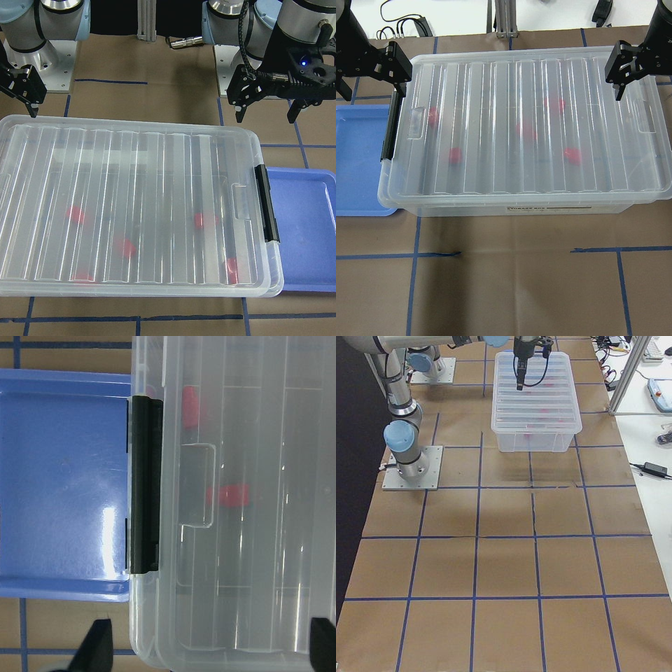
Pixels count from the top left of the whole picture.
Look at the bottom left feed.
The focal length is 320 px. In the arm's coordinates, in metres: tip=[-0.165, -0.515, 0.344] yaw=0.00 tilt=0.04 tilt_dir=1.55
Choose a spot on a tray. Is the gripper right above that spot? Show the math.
Tray: pixel (47, 483)
Going straight down, the gripper lands at: (196, 528)
Gap right in the image ≈ -0.226 m
Gap up in the image ≈ 0.072 m
Image right, in the arm's axes = (cos(yaw), sin(yaw)) = (cos(0.00), sin(0.00)) = (1.000, 0.000)
Image up, in the arm's axes = (-sin(yaw), cos(yaw)) = (0.000, 1.000)
Move = gap right · image right + gap up · image up = -0.226 · (1.000, 0.000) + 0.072 · (0.000, 1.000) = (-0.226, 0.072) m
New position = tip + move = (-0.165, -0.515) + (-0.226, 0.072) = (-0.391, -0.443) m
Distance to move = √((-0.226)² + 0.072²) = 0.237 m
Lined up (within 0.02 m)? 0.237 ≥ 0.02, so no
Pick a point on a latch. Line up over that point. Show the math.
Latch: pixel (143, 483)
Going straight down, the gripper lands at: (196, 528)
Gap right in the image ≈ -0.057 m
Gap up in the image ≈ 0.070 m
Image right, in the arm's axes = (cos(yaw), sin(yaw)) = (cos(0.00), sin(0.00)) = (1.000, 0.000)
Image up, in the arm's axes = (-sin(yaw), cos(yaw)) = (0.000, 1.000)
Move = gap right · image right + gap up · image up = -0.057 · (1.000, 0.000) + 0.070 · (0.000, 1.000) = (-0.057, 0.070) m
New position = tip + move = (-0.165, -0.515) + (-0.057, 0.070) = (-0.222, -0.445) m
Distance to move = √((-0.057)² + 0.070²) = 0.090 m
Lined up before the move (within 0.02 m)? 0.090 ≥ 0.02, so no
